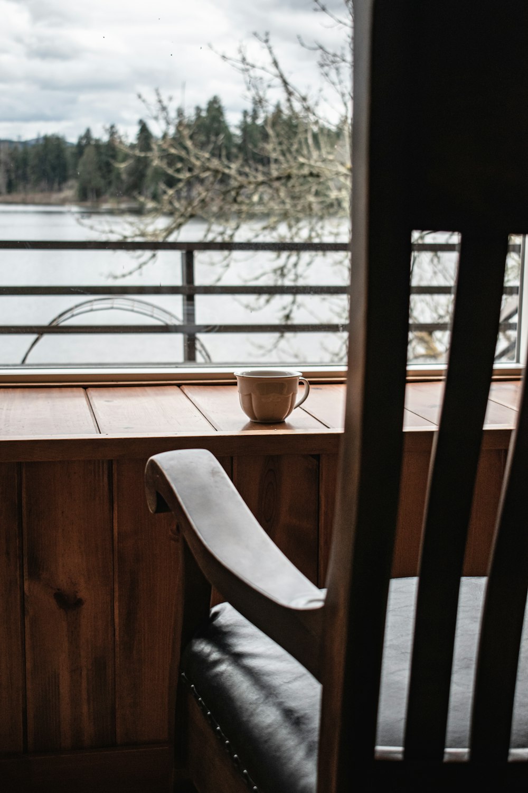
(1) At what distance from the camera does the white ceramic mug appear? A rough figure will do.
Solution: approx. 2.1 meters
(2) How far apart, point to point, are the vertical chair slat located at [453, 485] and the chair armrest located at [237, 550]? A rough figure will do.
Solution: approx. 0.3 meters
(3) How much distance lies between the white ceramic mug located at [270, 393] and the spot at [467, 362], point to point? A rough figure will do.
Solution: approx. 0.9 meters
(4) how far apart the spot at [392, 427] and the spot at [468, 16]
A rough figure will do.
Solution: approx. 0.4 meters
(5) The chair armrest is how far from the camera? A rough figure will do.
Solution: approx. 1.4 meters
